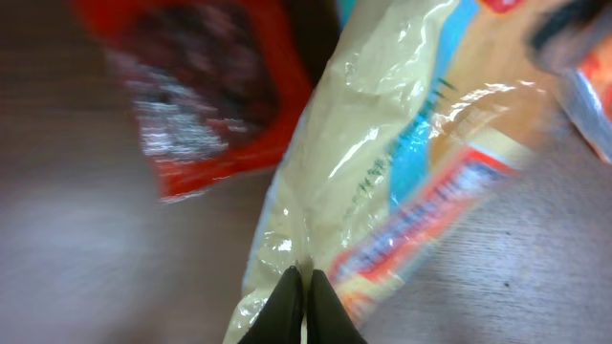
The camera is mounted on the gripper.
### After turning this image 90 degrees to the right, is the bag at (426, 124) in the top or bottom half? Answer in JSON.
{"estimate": "bottom"}

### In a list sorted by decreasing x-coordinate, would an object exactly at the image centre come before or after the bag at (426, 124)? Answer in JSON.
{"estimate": "after"}

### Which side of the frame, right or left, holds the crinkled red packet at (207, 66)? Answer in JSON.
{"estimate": "left"}

